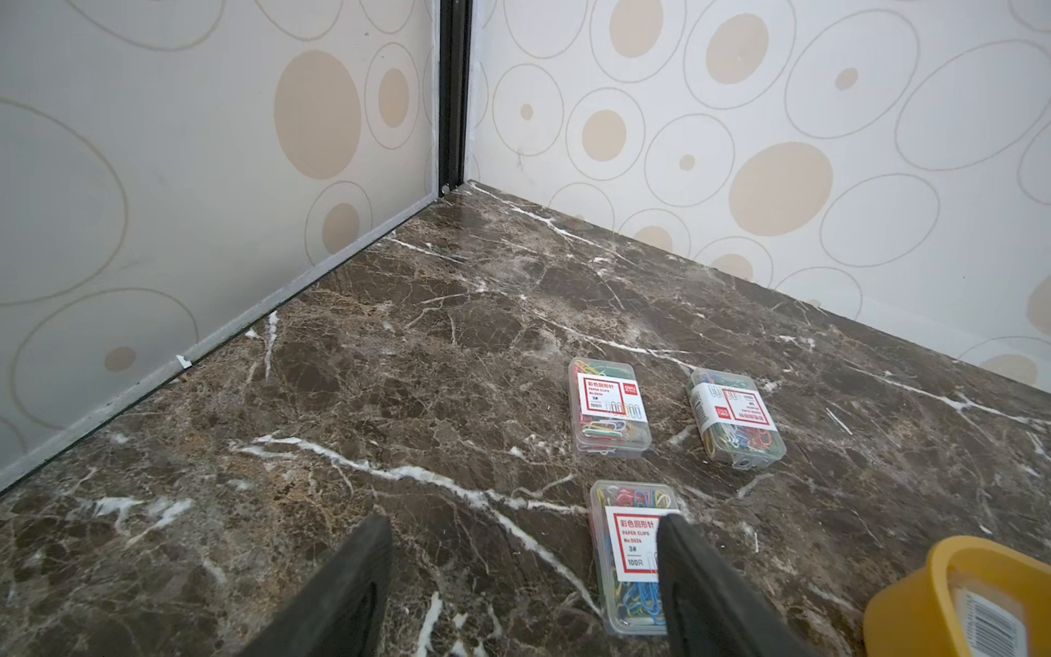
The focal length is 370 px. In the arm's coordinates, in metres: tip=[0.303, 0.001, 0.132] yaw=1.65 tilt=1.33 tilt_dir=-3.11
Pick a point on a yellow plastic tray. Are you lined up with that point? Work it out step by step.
Yellow plastic tray: pixel (910, 614)
Where the gripper would land if lowered vertically: (470, 649)
Gap right in the image ≈ 0.207 m
Gap up in the image ≈ 0.011 m
Image right, in the arm's axes = (cos(yaw), sin(yaw)) = (cos(1.65), sin(1.65)) = (-0.079, 0.997)
Image up, in the arm's axes = (-sin(yaw), cos(yaw)) = (-0.997, -0.079)
Move = gap right × image right + gap up × image up = 0.207 × (-0.079, 0.997) + 0.011 × (-0.997, -0.079) = (-0.027, 0.206) m
Target = tip + move = (0.303, 0.001) + (-0.027, 0.206) = (0.276, 0.207) m
Length of the move = √((-0.027)² + 0.206²) = 0.208 m
Lined up (within 0.02 m)? 0.208 ≥ 0.02, so no
